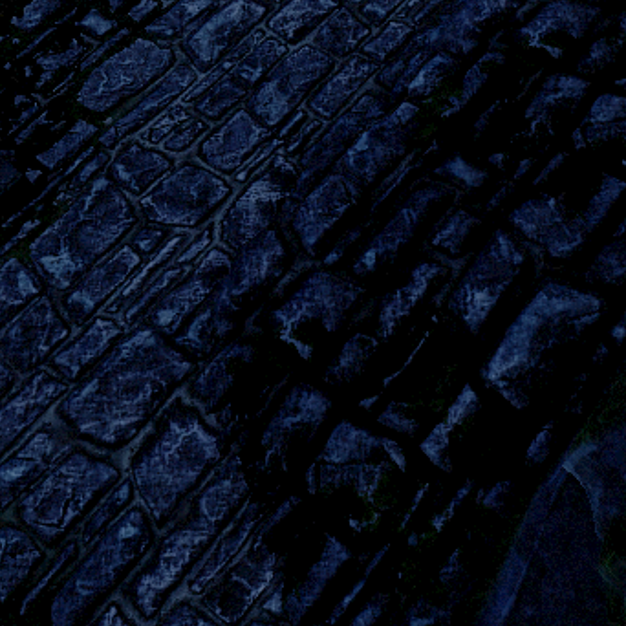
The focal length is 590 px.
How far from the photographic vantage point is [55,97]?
5.17 metres

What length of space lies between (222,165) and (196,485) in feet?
7.96

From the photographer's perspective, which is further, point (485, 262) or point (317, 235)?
point (317, 235)

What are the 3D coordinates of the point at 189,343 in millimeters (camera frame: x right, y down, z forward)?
(-852, 193, 4273)

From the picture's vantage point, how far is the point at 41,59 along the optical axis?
5.34 meters

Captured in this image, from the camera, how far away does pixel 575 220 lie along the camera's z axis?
3.67 m

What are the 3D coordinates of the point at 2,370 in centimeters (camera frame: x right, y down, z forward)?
(-215, 38, 439)

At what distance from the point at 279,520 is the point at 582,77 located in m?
3.76

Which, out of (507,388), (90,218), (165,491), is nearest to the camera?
(507,388)

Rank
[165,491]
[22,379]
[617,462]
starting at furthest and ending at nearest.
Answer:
[22,379], [165,491], [617,462]

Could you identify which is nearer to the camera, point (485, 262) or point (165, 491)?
point (485, 262)

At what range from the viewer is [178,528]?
3.88 metres

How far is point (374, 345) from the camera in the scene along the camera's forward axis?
3799mm

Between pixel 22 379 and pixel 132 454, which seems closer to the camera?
pixel 132 454

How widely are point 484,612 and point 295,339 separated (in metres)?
1.93

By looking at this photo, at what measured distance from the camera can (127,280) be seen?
14.8 ft

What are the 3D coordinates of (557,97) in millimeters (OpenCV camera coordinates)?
(1775, -1567, 3989)

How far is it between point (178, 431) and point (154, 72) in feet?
10.2

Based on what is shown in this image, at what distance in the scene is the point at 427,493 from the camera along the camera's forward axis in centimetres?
347

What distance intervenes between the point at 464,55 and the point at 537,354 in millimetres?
2527

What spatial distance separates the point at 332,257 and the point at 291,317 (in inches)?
19.5

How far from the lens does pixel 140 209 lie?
15.4ft

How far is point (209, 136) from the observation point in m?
4.84
